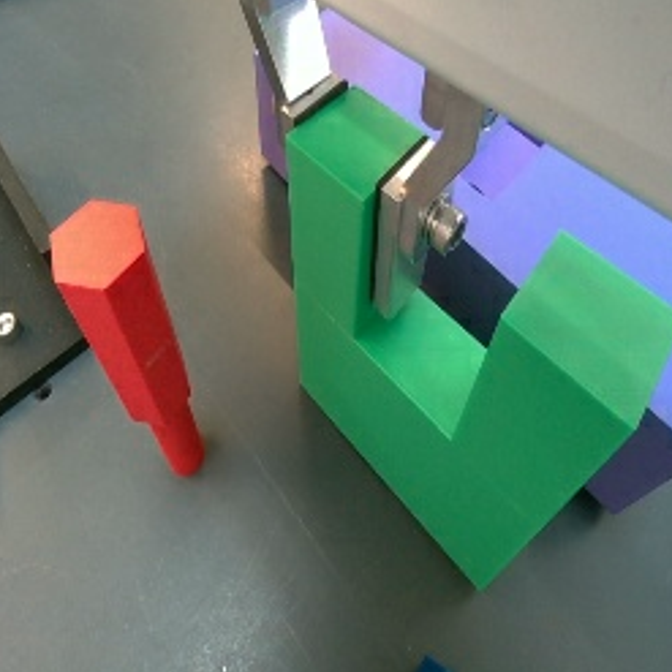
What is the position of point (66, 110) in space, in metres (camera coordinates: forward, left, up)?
(0.270, 0.173, 0.109)

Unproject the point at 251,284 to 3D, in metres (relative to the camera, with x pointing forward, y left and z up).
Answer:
(0.221, 0.044, 0.020)

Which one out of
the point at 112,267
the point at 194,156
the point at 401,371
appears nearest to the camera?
the point at 112,267

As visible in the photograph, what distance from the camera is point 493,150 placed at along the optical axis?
22.9 cm

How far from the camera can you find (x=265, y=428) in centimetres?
18.8

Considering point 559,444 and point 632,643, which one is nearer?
point 559,444

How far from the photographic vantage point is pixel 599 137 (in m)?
0.062

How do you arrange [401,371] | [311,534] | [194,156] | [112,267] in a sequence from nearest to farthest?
[112,267] → [401,371] → [311,534] → [194,156]

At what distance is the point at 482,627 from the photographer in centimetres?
16.0

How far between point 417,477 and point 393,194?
0.283 ft

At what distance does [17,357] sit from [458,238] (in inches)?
7.60

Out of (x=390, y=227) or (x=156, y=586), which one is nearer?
(x=390, y=227)

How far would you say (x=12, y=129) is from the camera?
258 mm

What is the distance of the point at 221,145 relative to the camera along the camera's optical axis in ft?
0.871

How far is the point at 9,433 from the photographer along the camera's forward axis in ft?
0.585

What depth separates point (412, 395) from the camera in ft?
0.476

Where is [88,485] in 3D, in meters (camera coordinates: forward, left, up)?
(0.172, 0.102, -0.046)

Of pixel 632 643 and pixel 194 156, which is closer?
pixel 632 643

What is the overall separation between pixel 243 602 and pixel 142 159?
20.1 centimetres

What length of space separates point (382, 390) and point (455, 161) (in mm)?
68

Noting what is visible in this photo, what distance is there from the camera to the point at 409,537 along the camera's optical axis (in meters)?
0.173

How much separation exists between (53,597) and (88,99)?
9.15 inches
